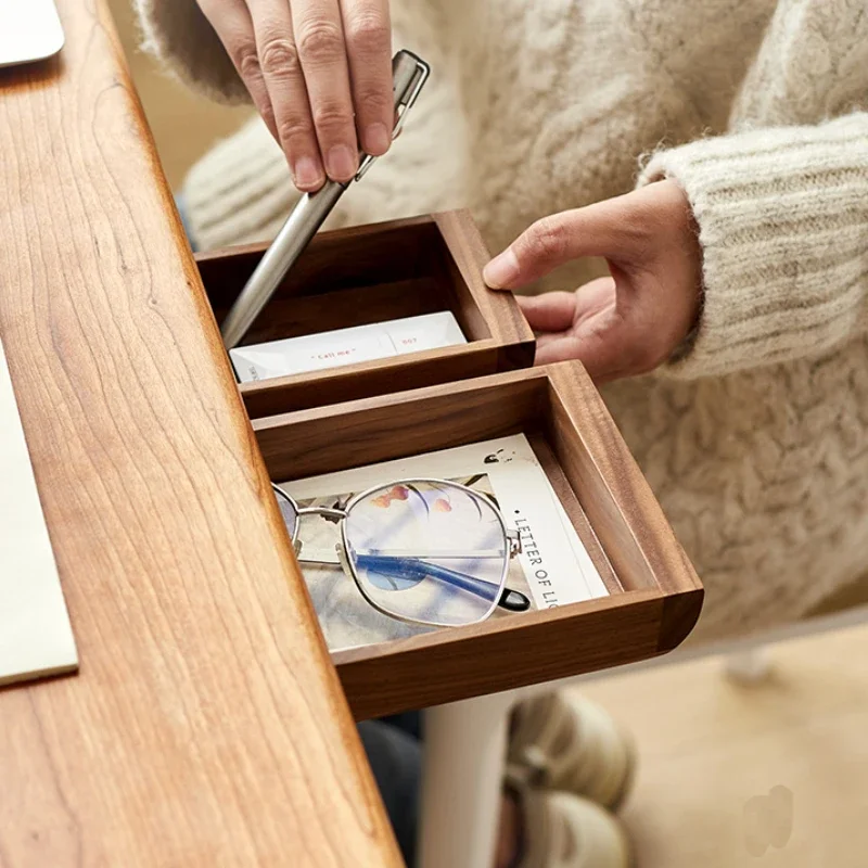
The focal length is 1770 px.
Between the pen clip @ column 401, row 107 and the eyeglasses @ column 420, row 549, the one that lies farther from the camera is the pen clip.
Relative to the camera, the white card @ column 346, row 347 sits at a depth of 673 millimetres.
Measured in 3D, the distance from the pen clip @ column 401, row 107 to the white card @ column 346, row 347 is 101 millimetres.
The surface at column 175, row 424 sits 523 millimetres from the camera.
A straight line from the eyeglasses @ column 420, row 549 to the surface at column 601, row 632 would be 73 millimetres long.
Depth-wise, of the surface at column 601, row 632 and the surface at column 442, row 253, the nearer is the surface at column 601, row 632.
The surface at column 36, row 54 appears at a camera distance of 660 millimetres.
